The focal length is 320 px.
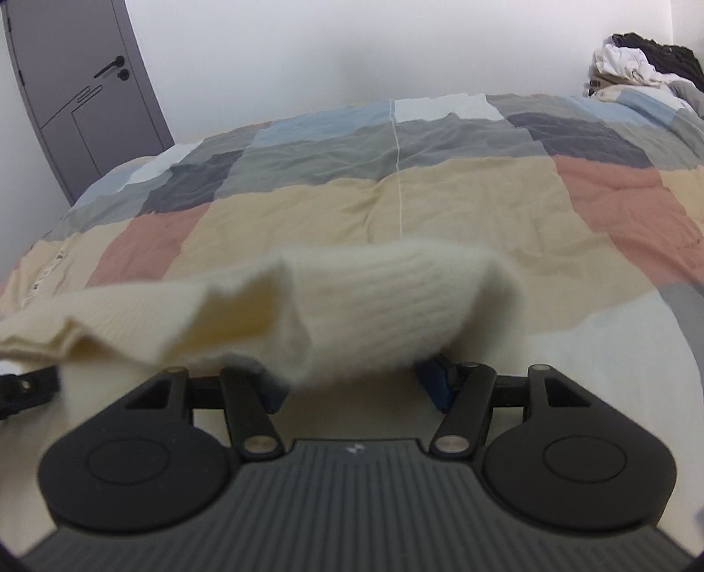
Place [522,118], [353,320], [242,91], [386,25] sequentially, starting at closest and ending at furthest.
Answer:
[353,320] → [522,118] → [386,25] → [242,91]

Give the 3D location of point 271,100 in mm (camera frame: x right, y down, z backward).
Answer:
(-306, -622, -1029)

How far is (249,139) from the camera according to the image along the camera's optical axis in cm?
53.9

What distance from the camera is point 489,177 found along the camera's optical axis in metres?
0.307

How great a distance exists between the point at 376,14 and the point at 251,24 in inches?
16.42

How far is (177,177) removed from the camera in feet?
1.648

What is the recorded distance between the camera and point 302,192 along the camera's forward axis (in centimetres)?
35.6

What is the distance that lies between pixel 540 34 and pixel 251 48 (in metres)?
1.028

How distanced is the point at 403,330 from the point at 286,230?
232 mm

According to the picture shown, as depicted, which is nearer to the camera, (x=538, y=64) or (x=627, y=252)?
(x=627, y=252)

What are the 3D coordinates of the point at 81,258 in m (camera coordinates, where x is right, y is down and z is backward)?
(-0.445, -0.025, -0.390)

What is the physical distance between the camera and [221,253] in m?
0.303

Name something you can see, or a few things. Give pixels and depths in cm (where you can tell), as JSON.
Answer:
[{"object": "patchwork duvet", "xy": [396, 194], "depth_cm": 31.5}, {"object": "grey door", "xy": [84, 88]}]

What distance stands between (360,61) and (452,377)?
1.128 m

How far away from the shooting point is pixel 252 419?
0.218 feet

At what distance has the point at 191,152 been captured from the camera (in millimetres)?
595

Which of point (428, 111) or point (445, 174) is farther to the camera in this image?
point (428, 111)

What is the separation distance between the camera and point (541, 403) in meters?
0.066
